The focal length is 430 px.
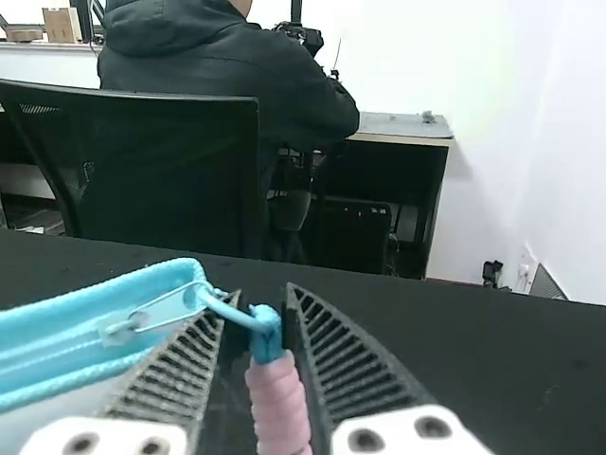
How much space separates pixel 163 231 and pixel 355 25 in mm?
1179

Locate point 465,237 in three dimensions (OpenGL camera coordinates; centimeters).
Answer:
(59.5, -3.7, -164.0)

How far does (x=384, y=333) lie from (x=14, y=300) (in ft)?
1.149

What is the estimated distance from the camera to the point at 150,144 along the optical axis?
68.7 centimetres

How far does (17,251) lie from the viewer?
499 millimetres

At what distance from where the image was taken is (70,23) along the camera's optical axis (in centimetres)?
170.4

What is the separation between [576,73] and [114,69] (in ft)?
3.760

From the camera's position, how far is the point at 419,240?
160.3 cm

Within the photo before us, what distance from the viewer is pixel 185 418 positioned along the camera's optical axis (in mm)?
83

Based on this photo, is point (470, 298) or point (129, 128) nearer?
point (470, 298)

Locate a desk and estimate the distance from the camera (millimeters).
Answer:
(398, 190), 1554 millimeters

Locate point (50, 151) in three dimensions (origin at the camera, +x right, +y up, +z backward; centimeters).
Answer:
(-43.6, 12.9, -72.0)

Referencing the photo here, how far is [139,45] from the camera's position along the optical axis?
783 millimetres

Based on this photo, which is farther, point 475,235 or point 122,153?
point 475,235

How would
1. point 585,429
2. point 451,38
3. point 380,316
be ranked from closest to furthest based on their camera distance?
1. point 585,429
2. point 380,316
3. point 451,38

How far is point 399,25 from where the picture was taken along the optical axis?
5.014 ft

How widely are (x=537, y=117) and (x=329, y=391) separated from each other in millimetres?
1543

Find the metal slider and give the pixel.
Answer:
(152, 311)

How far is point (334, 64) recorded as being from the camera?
5.394 feet

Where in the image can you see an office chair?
[143, 161]
